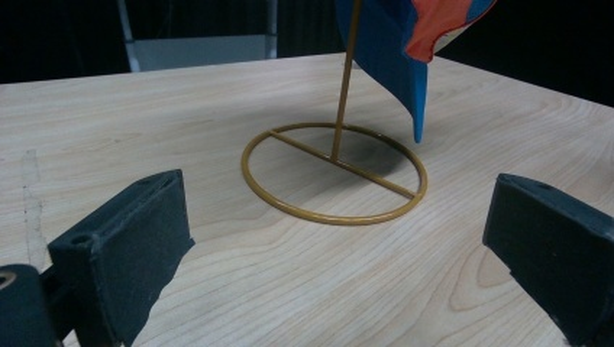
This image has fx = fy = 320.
Depth-wise, which is further back, the point at (236, 116) or the point at (300, 84)? Answer in a sentence.
Answer:
As for the point at (236, 116) and the point at (300, 84), the farther away is the point at (300, 84).
Estimate, in the real 3D scene, the distance from the point at (74, 19) to the point at (80, 302). Answer in a sentence.
Answer:
The direct distance between the point at (74, 19) and the point at (80, 302) works out to 163.9 centimetres.
Give me the range from the camera to the point at (38, 258). Answer in a sentence.
Answer:
From the lens, the point at (38, 258) is about 17.2 centimetres away.
Could you tell me how far apart the point at (236, 116) and the point at (569, 166) really are? Answer in a sentence.
Answer:
The actual distance between the point at (236, 116) and the point at (569, 166) is close to 34.9 centimetres.
From the camera, how far is the point at (569, 166)? Answer in a sentence.
Answer:
The distance from the camera to the point at (569, 166) is 31.3 centimetres.
Camera-to-point at (74, 19) range? Answer in a sentence.
Answer:
The depth at the point at (74, 19) is 126.3 centimetres.
From the viewpoint of this shot, is the point at (212, 39) under 410 centimetres away?
Answer:
yes
Estimate the distance between the camera and the point at (80, 302). Answer in a sentence.
Answer:
From the lens, the point at (80, 302) is about 5.7 centimetres away.
